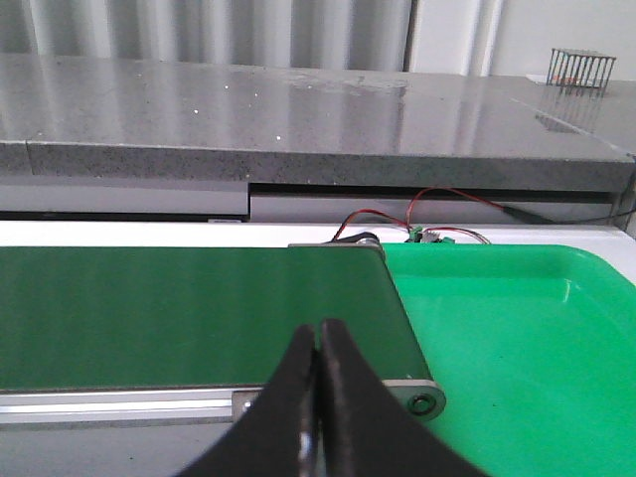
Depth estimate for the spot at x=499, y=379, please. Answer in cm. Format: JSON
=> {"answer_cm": 35.9}
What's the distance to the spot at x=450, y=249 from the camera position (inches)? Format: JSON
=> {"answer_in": 18.7}
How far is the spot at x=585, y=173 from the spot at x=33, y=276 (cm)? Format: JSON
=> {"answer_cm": 55.9}
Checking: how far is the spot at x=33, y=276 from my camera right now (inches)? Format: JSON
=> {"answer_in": 13.1}
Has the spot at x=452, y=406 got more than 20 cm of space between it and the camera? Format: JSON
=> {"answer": true}
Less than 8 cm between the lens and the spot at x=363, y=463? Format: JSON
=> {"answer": true}
